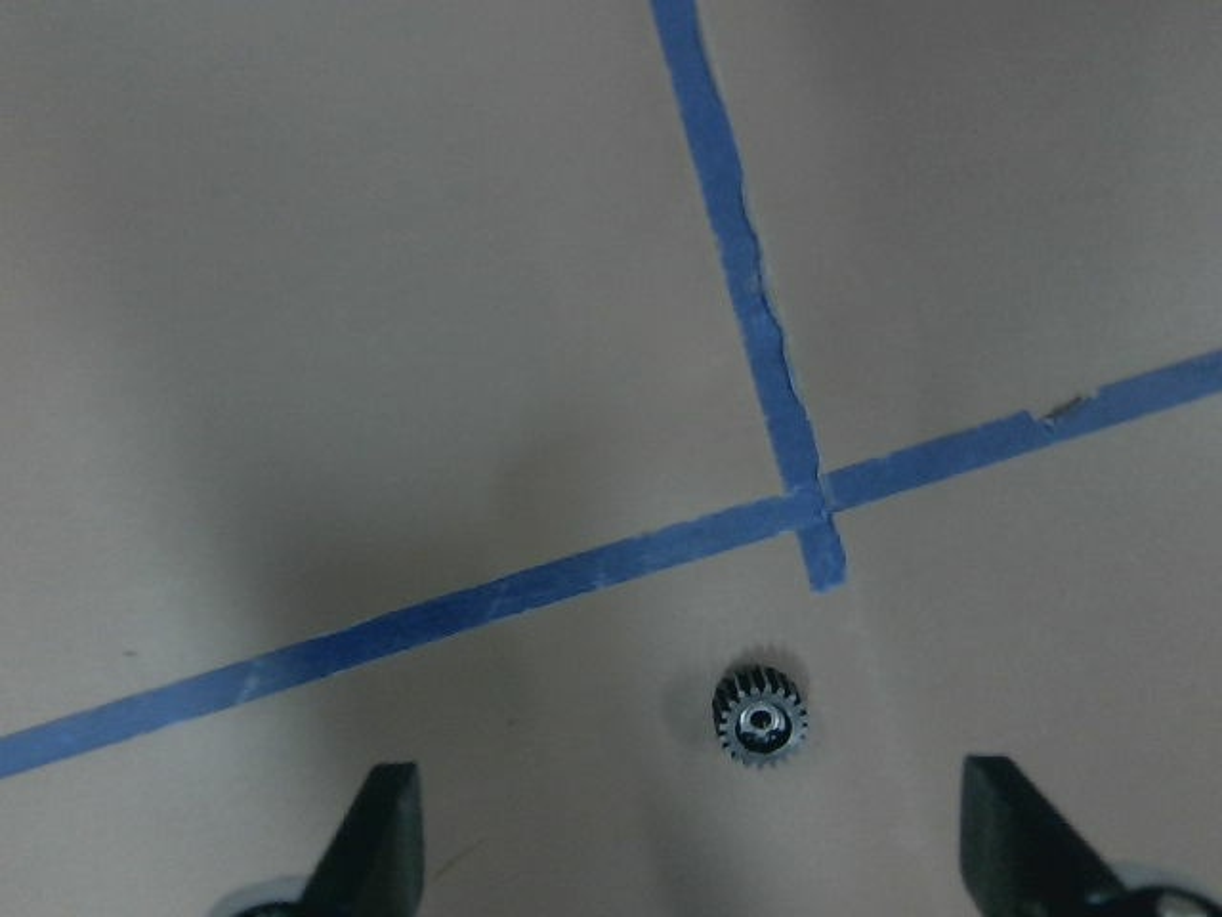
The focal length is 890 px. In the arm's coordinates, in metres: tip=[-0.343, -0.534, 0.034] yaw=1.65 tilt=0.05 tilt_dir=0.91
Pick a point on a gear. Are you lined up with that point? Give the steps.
Gear: at (757, 702)
Going straight down, the gripper lands at: (660, 667)
Offset right in the picture ~ 0.023 m
Offset up in the picture ~ -0.007 m
Picture right, in the arm's axes = (cos(yaw), sin(yaw)) = (cos(1.65), sin(1.65)) = (-0.079, 0.997)
Picture up, in the arm's axes = (-sin(yaw), cos(yaw)) = (-0.997, -0.079)
Move = offset right * picture right + offset up * picture up = 0.023 * (-0.079, 0.997) + (-0.007) * (-0.997, -0.079) = (0.005, 0.023) m
New position = tip + move = (-0.343, -0.534) + (0.005, 0.023) = (-0.338, -0.511) m
Distance to move = sqrt(0.005**2 + 0.023**2) = 0.024 m
Lined up (within 0.02 m)? 0.024 >= 0.02, so no
